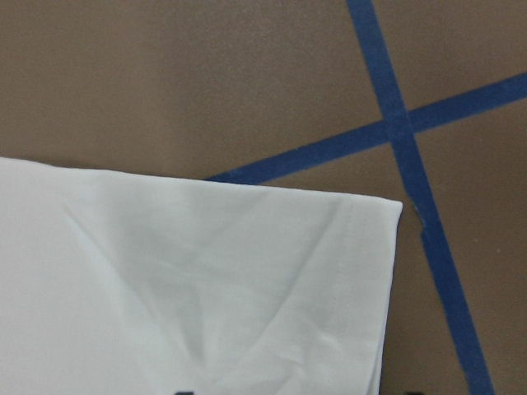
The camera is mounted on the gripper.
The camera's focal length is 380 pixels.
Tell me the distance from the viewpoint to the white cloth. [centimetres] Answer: 18.2 cm.
